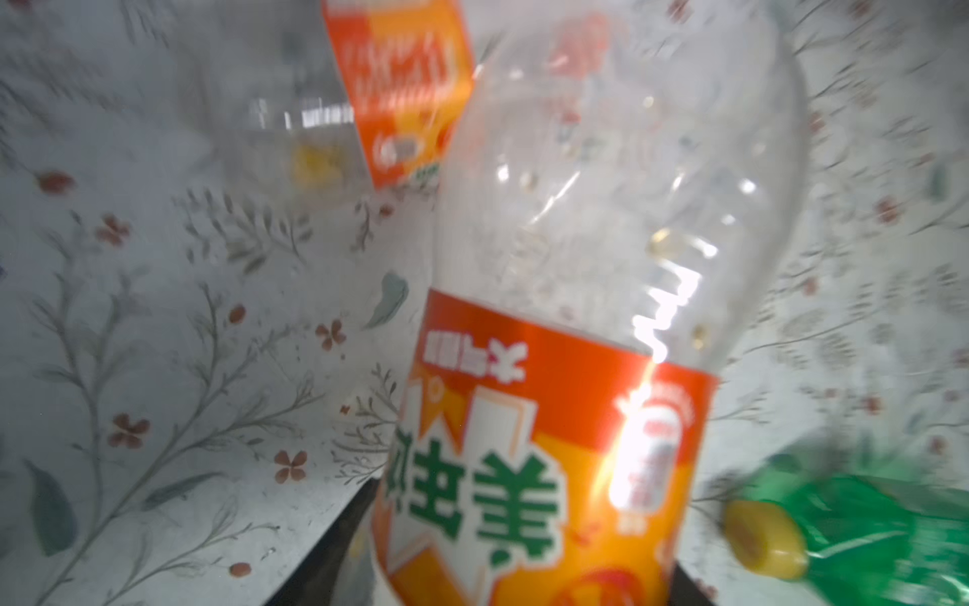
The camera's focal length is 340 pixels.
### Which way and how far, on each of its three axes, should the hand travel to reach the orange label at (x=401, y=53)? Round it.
1 in left, 4 in up and 3 in forward

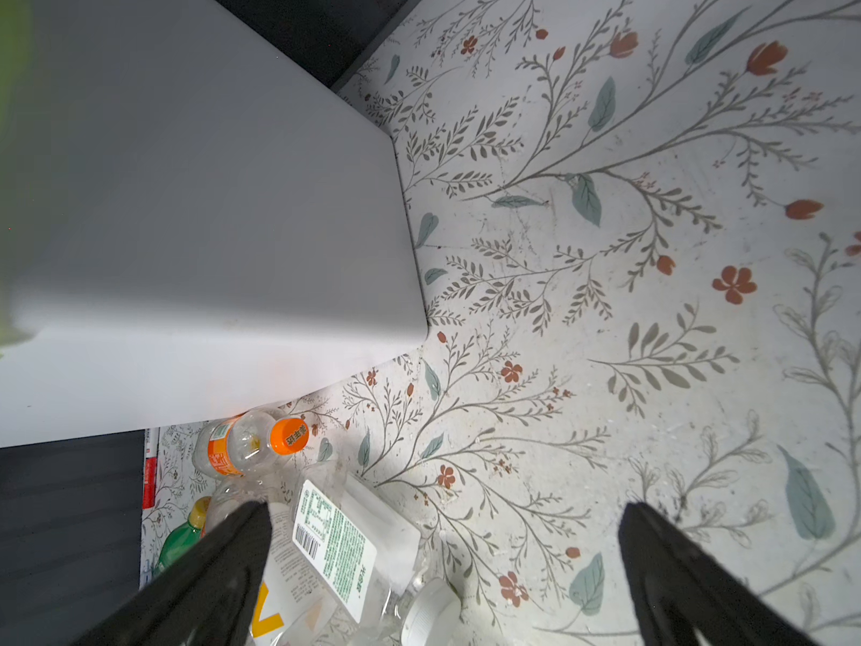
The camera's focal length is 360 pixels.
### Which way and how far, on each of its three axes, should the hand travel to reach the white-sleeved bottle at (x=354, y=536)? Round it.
3 in left, 6 in down and 4 in forward

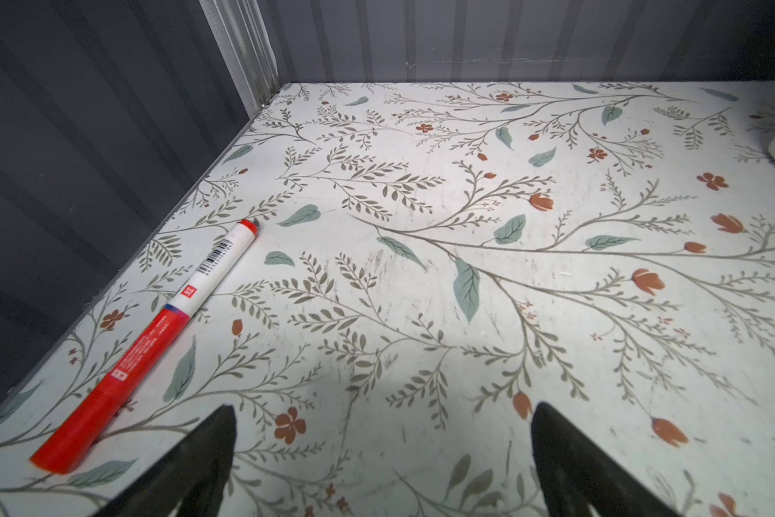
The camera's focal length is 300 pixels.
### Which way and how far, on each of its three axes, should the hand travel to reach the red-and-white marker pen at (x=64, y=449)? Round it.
6 in left, 2 in down and 1 in forward

